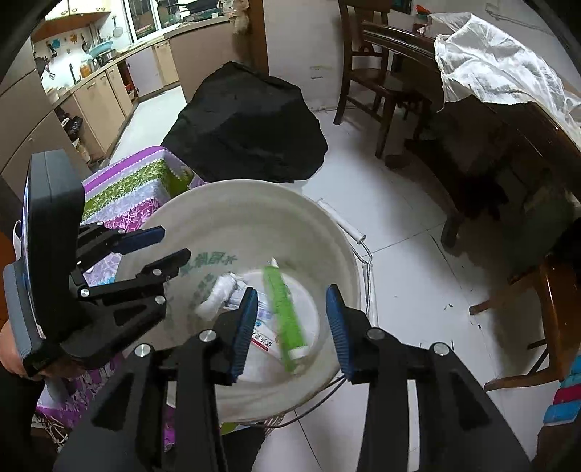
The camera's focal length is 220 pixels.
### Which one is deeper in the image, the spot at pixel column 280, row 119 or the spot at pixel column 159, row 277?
spot at pixel column 280, row 119

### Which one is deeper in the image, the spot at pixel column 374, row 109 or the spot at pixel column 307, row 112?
spot at pixel column 374, row 109

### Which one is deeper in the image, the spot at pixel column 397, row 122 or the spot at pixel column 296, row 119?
spot at pixel column 397, row 122

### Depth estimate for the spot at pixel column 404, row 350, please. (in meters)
0.068

